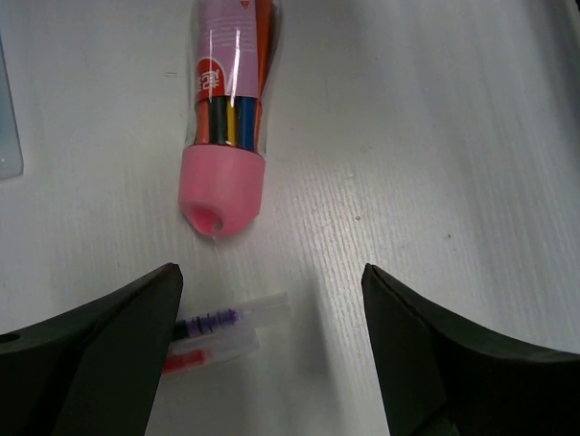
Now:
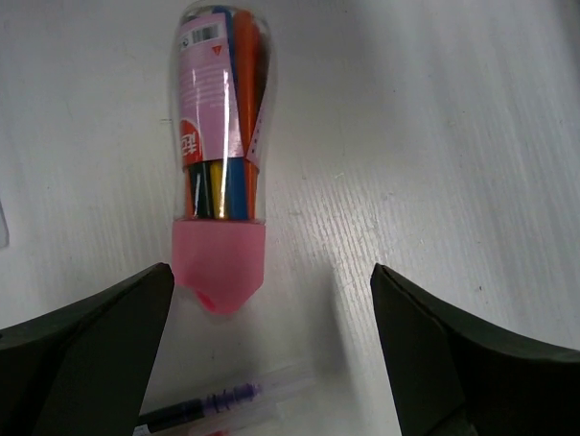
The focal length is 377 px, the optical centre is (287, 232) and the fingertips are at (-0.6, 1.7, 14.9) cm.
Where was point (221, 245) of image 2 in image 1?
[228, 168]
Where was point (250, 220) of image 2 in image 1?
[254, 151]
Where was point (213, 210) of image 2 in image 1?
[225, 138]
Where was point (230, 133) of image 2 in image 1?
[249, 76]
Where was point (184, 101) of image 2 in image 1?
[207, 43]
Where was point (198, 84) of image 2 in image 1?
[224, 30]
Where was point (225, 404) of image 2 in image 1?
[209, 326]
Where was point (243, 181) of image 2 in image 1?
[252, 117]
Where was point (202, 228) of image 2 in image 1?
[214, 151]
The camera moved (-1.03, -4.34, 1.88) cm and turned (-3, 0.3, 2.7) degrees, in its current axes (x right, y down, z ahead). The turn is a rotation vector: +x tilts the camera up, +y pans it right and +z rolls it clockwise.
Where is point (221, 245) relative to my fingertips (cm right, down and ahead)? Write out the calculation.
Match in image 1: (228, 168)
Lens distortion: small
With the camera's turn undone = (228, 168) rotated by (3, -0.3, -2.7) degrees = (222, 150)
Disparity in y = 150 - 245 = -95 px
Pixels from centre = 150 - 232 = -82 px
Depth = (focal length * move down - pixels from centre * move ahead) / disparity = (377 * (-4.34) - (-82) * 1.88) / (-95) = (-1636.18 - (-154.16)) / (-95) = -1482.02 / (-95) = 15.6 cm
Right of the camera = (x - centre x) * depth / focal length = (221 - 287) * 15.6 / 377 = -2.7 cm
Down from the camera = (y - centre y) * depth / focal length = (245 - 232) * 15.6 / 377 = 0.5 cm
Offset = (right, down, depth) - fingertips = (-2.7, 0.5, 15.6) - (-0.6, 1.7, 14.9) = (-2.1, -1.2, 0.7) cm
Between the fingers? maybe
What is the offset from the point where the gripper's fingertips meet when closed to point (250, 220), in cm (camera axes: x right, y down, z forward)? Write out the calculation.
Match in image 1: (254, 151)
Lens distortion: small
With the camera's turn undone = (254, 151) rotated by (3, -0.3, -2.7) degrees = (247, 132)
Disparity in y = 132 - 220 = -88 px
Pixels from centre = 132 - 232 = -100 px
Depth = (focal length * move down - pixels from centre * move ahead) / disparity = (377 * (-4.34) - (-100) * 1.88) / (-88) = (-1636.18 - (-188)) / (-88) = -1448.18 / (-88) = 16.5 cm
Right of the camera = (x - centre x) * depth / focal length = (250 - 287) * 16.5 / 377 = -1.6 cm
Down from the camera = (y - centre y) * depth / focal length = (220 - 232) * 16.5 / 377 = -0.5 cm
Offset = (right, down, depth) - fingertips = (-1.6, -0.5, 16.5) - (-0.6, 1.7, 14.9) = (-1.0, -2.2, 1.6) cm
Between the fingers? no
